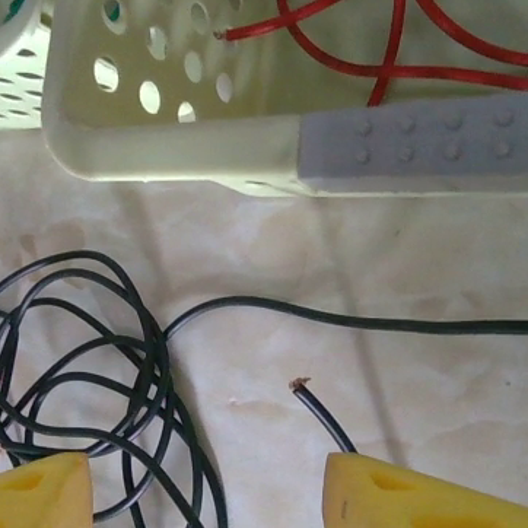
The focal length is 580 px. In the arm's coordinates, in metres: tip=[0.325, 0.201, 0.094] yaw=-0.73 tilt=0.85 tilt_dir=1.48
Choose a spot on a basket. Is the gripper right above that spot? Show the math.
Basket: pixel (150, 98)
Spot straight below the gripper: (371, 440)
Gap right in the picture ~ -0.036 m
Gap up in the picture ~ 0.090 m
Picture right, in the arm's axes = (cos(yaw), sin(yaw)) = (cos(-0.73), sin(-0.73)) = (0.745, -0.667)
Picture up, in the arm's axes = (-sin(yaw), cos(yaw)) = (0.667, 0.745)
Move = gap right * picture right + gap up * picture up = -0.036 * (0.745, -0.667) + 0.090 * (0.667, 0.745) = (0.033, 0.091) m
Target = tip + move = (0.325, 0.201) + (0.033, 0.091) = (0.358, 0.292) m
Length of the move = sqrt(0.033**2 + 0.091**2) = 0.097 m
Lined up (within 0.02 m)? 0.097 >= 0.02, so no
